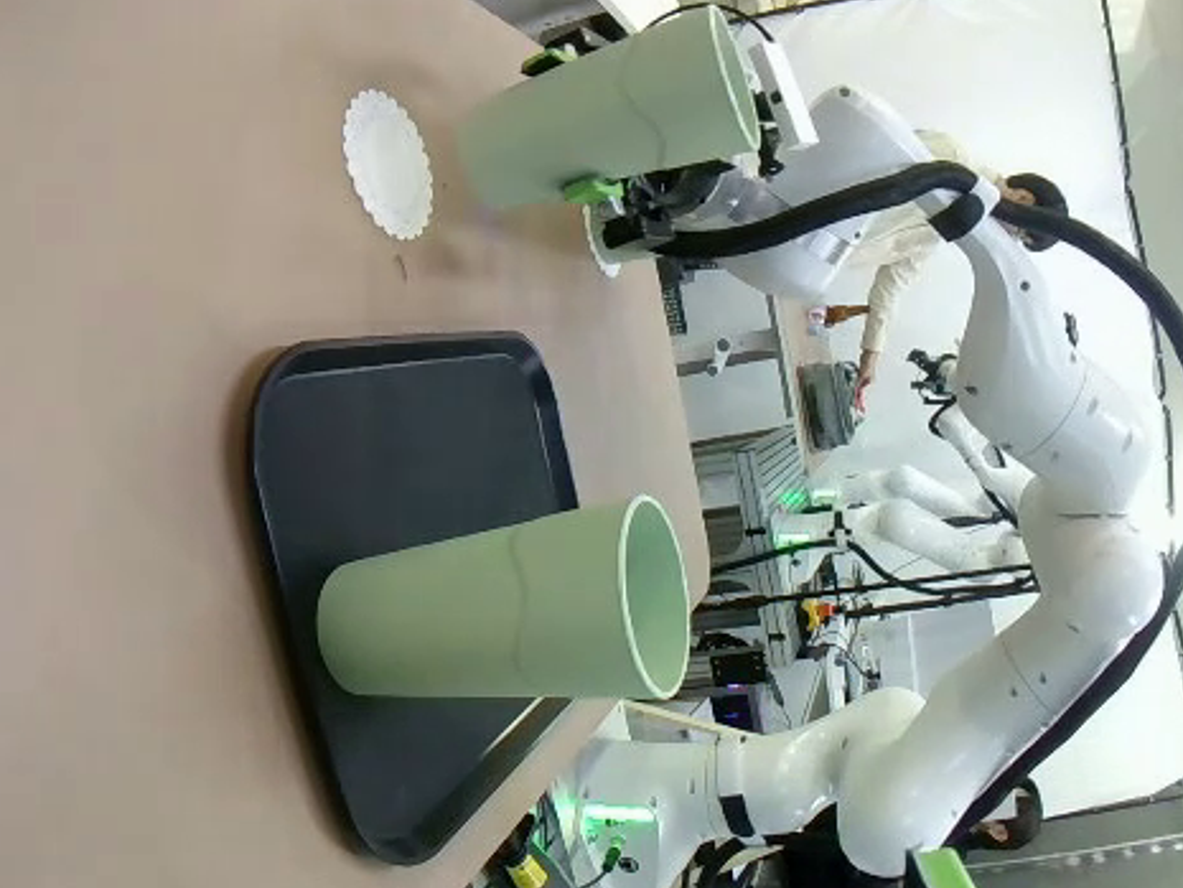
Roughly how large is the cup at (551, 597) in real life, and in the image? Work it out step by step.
True size ≈ 16.8 cm
Endpoints: (321, 597), (688, 597)
Size in pixels = 688 − 321 = 367 px
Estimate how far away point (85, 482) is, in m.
0.279
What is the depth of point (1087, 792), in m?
3.652
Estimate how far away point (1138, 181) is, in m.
3.717
